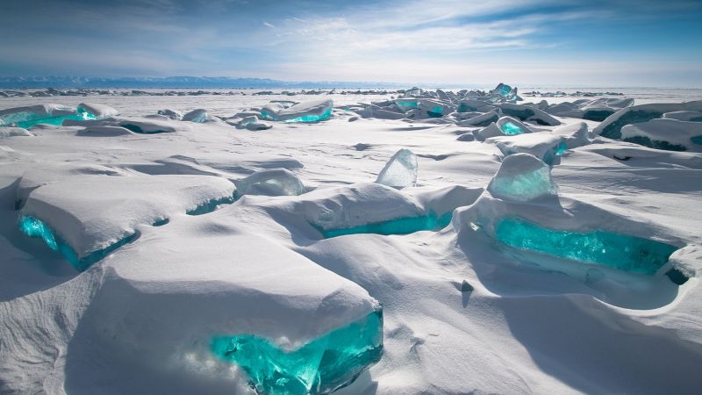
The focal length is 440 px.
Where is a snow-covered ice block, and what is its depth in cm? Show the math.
Position in the image: (111, 209)
Opposite edges: (20, 226), (232, 184)
Apparent size = √((232 − 20)² + (226 − 184)²) = 216 px
Actual size ≈ 104.8 cm
Depth = focal length × actual size / apparent size = 440 × 104.8 / 216 = 213.5 cm
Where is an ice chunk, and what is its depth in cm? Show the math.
Position in the image: (586, 247)
Opposite edges: (495, 231), (667, 259)
Apparent size = √((667 − 495)² + (259 − 231)²) = 174 px
Actual size ≈ 84.0 cm
Depth = focal length × actual size / apparent size = 440 × 84.0 / 174 = 212.4 cm
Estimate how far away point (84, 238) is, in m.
1.835
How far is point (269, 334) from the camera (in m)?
1.405
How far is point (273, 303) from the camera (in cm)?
144.2
